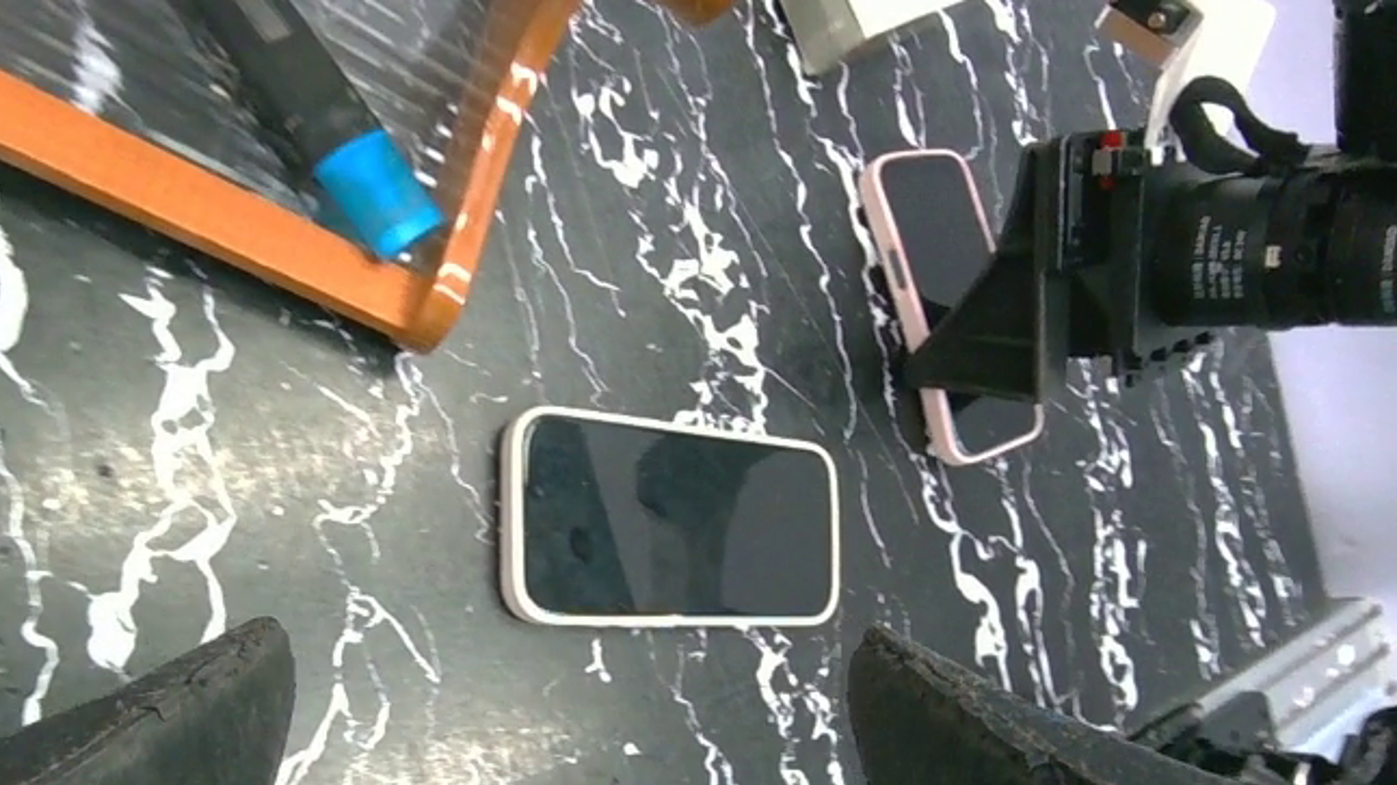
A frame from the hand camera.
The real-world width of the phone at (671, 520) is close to 3 inches.
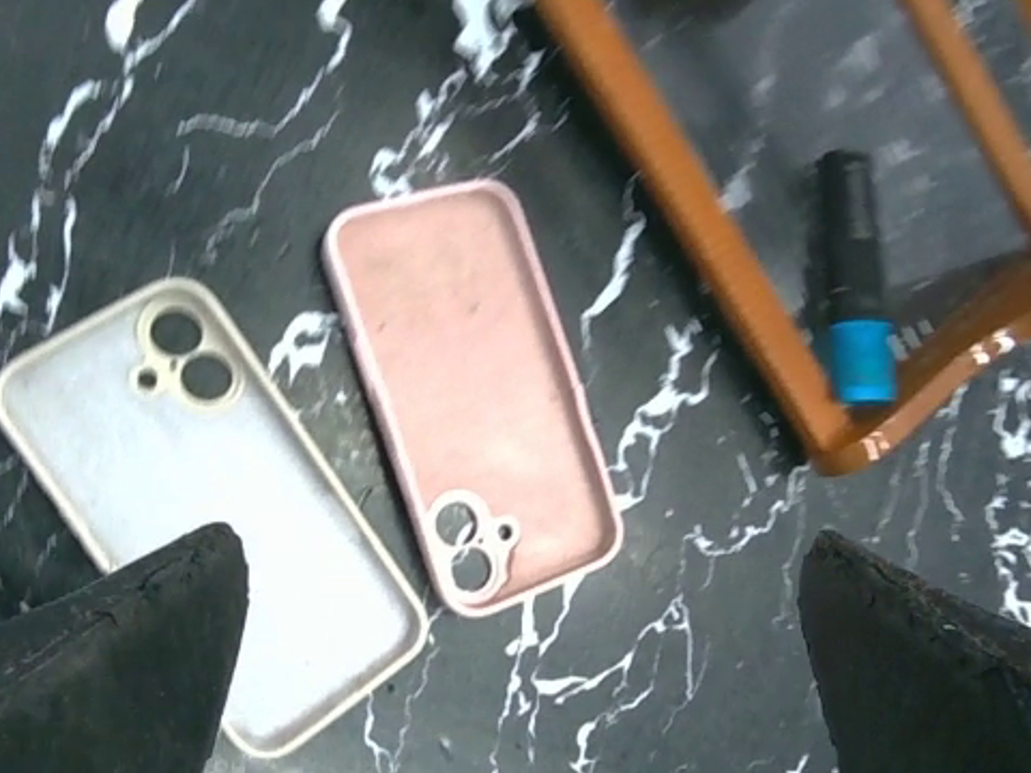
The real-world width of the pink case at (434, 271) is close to 3 inches.
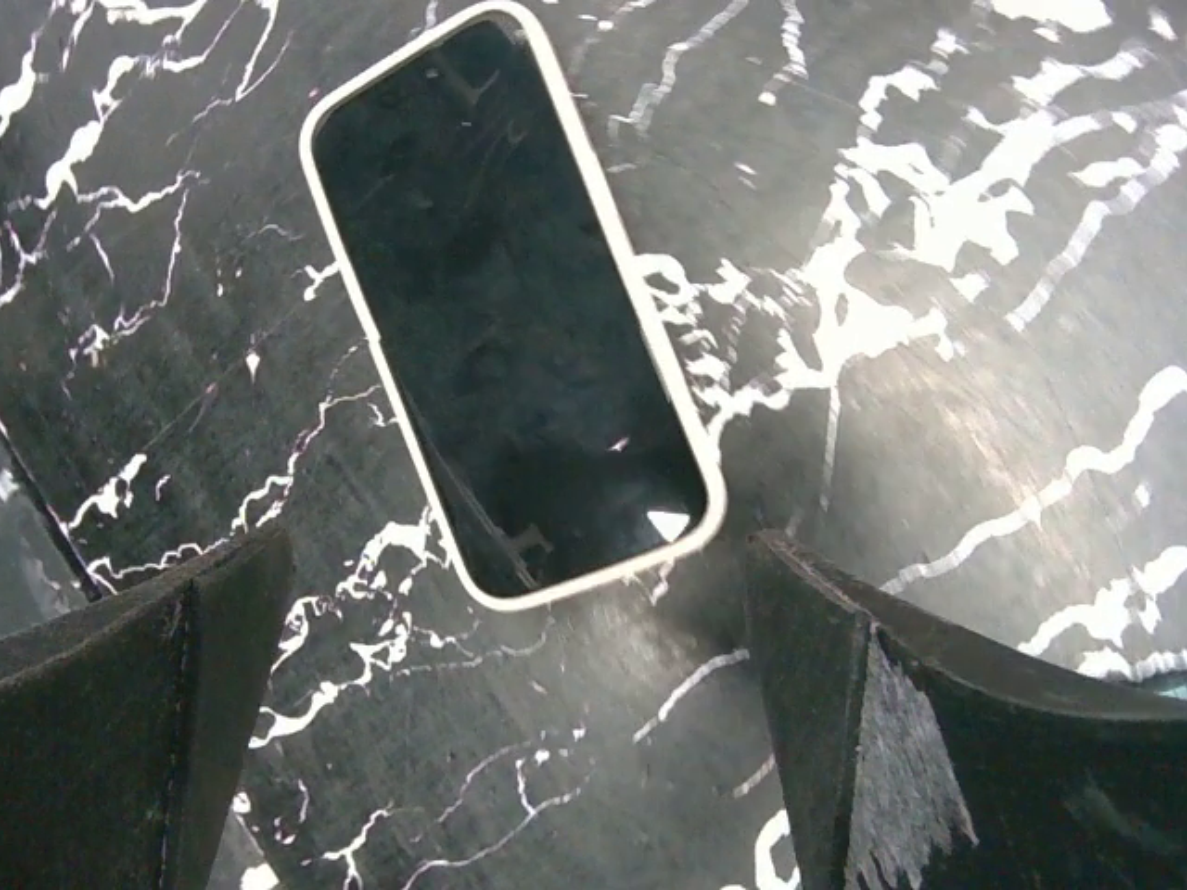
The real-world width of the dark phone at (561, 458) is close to 3 inches.
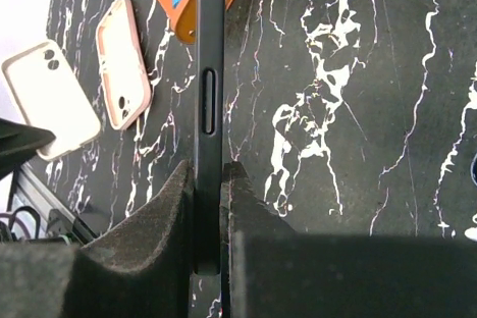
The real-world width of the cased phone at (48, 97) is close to 3 inches.
